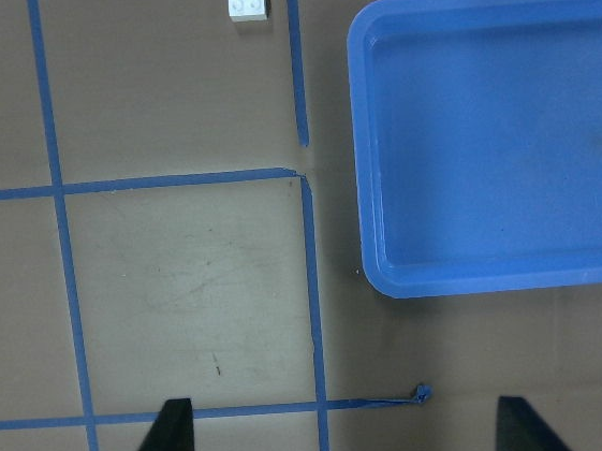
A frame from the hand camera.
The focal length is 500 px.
Operator: What is the lateral distance, with direction, from the gripper tips to the tray at (x=499, y=137)?
[A] 6.6 inches right
[B] 6.6 inches left
Robot: [A]
Operator: Project the fingertip-to-tray at (x=499, y=137) vector onto the approach axis: how long is it?
[A] 12.7 inches
[B] 24.6 inches
Robot: [A]
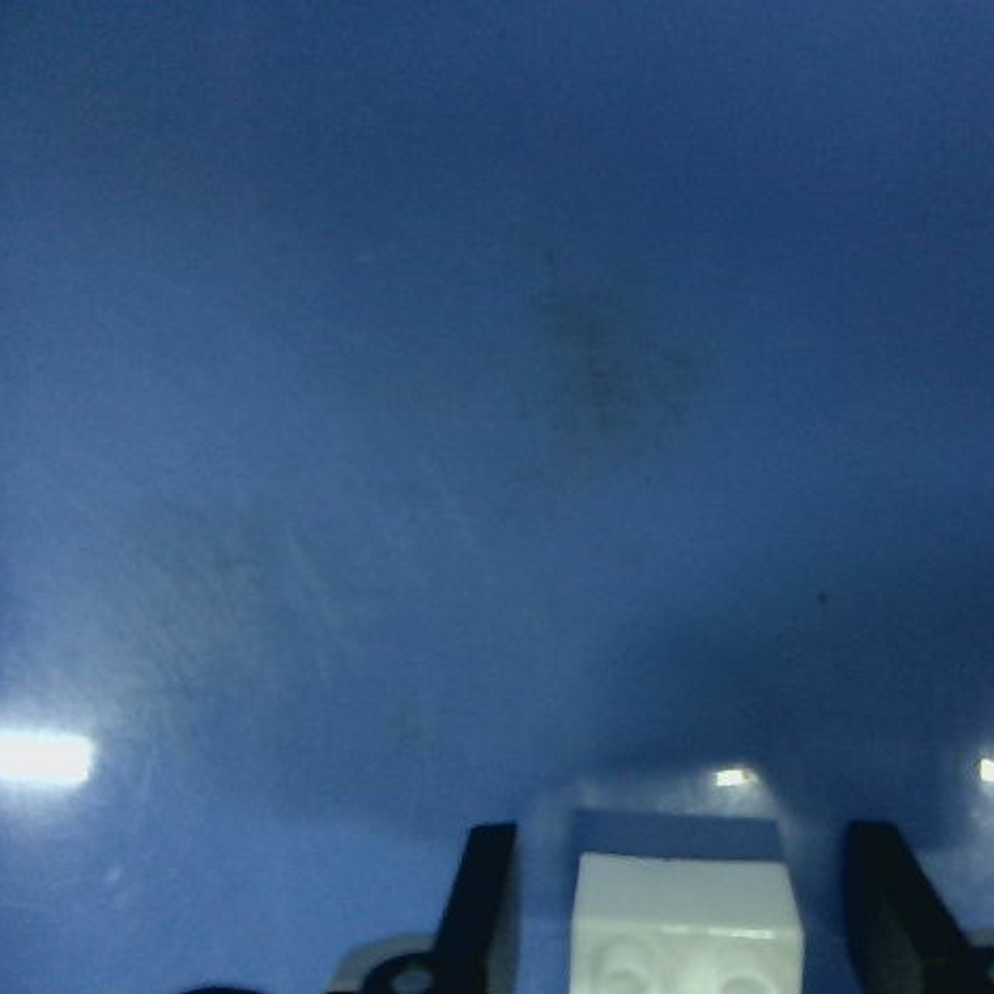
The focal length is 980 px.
Operator: What is the lateral distance, with direction, from the gripper tips to the held block at (x=688, y=931)?
Robot: 0.1 inches left
